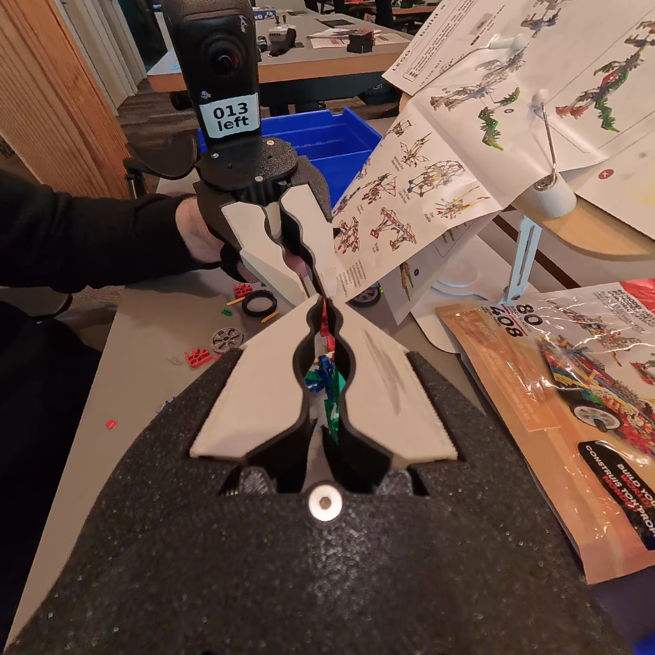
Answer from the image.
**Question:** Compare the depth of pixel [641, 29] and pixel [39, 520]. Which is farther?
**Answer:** My answer is pixel [39, 520].

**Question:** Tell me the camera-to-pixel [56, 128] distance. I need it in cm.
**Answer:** It's about 58.6 cm away.

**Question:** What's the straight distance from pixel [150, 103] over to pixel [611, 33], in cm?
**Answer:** They're about 496.7 cm apart.

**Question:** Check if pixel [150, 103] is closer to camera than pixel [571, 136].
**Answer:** no

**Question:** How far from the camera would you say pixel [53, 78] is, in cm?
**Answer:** Around 53.4 cm.

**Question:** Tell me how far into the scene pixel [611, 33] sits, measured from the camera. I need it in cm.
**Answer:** That's 18.6 cm.

